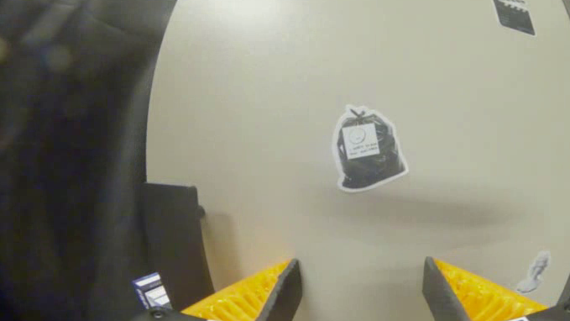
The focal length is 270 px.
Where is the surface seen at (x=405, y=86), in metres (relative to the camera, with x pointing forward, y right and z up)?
(0.129, 0.061, 0.045)

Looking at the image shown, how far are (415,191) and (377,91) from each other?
0.06 m

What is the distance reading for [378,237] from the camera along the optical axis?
0.13 m

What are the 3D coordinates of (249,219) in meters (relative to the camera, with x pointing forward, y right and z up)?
(0.145, -0.020, -0.036)

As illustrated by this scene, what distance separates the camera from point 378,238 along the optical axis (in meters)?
0.13

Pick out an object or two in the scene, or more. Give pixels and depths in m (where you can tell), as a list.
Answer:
- shoe cabinet door (363,33): 0.133 m
- black bag sticker (369,149)
- dark block (171,243)
- small card (151,291)

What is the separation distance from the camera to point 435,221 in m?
0.13

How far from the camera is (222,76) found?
0.486 ft

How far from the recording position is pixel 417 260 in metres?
0.13

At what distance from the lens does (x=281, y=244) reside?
143mm

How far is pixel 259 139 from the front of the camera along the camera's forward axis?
0.14 meters

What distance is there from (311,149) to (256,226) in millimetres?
56

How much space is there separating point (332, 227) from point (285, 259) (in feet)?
0.11

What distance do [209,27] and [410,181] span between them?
159mm

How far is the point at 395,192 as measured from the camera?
0.429 ft
